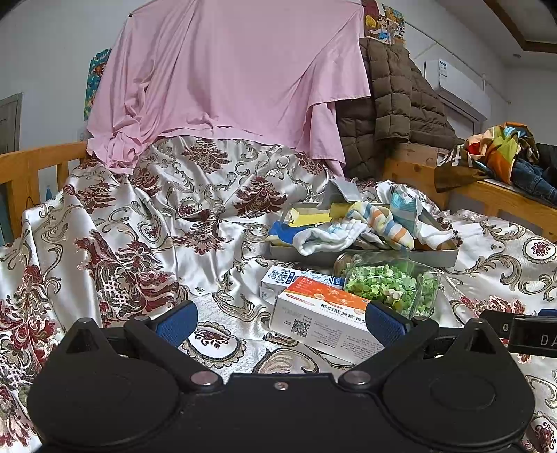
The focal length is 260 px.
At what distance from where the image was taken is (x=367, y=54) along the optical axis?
837mm

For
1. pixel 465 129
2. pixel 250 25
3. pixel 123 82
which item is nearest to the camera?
pixel 123 82

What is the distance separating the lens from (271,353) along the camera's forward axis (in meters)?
0.23

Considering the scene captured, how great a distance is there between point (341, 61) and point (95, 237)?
108.2cm

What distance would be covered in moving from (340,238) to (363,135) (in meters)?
0.72

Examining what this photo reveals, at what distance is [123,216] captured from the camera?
40.3cm

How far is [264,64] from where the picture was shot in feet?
3.40

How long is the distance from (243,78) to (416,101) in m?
0.78

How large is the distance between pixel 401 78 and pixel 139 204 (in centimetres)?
97.8

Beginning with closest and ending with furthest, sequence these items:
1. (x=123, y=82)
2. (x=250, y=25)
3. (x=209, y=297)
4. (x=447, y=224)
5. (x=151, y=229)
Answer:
(x=209, y=297) < (x=151, y=229) < (x=447, y=224) < (x=123, y=82) < (x=250, y=25)

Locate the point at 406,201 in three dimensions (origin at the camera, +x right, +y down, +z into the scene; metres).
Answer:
(0.216, -0.067, 0.412)

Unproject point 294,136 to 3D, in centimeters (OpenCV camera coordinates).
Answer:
(5.8, -46.5, 111.0)

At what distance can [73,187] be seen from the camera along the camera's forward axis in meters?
0.46

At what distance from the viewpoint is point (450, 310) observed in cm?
31.7

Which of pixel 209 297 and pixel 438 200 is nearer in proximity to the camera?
pixel 209 297

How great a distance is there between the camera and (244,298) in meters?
0.32

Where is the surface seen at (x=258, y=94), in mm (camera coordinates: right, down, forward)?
(-106, -675, 1077)

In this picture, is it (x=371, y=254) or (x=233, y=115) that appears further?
(x=233, y=115)

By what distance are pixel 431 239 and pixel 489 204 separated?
1.109 ft

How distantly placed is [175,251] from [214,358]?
0.692ft

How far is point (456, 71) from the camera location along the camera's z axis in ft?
4.14

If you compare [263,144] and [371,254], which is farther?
[263,144]

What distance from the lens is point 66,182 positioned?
46.0 cm
